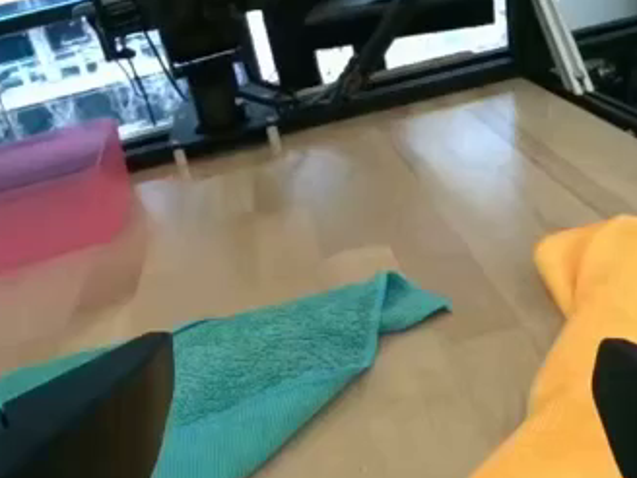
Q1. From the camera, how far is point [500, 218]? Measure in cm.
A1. 44.5 cm

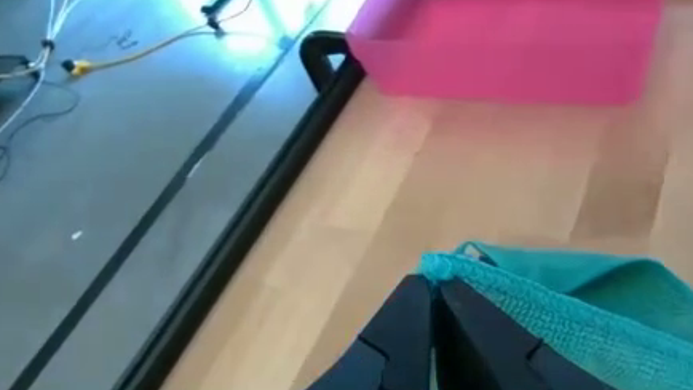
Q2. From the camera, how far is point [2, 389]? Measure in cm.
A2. 164.9 cm

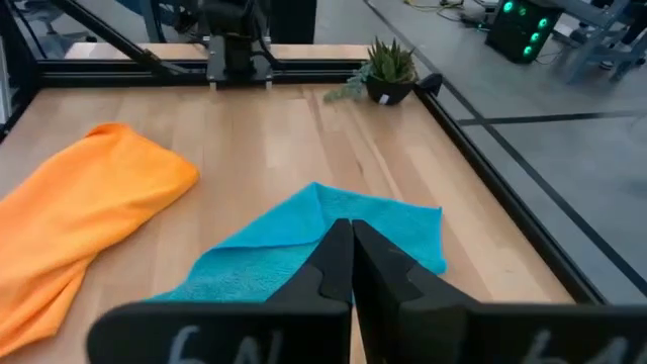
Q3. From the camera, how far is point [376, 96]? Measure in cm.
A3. 64.5 cm

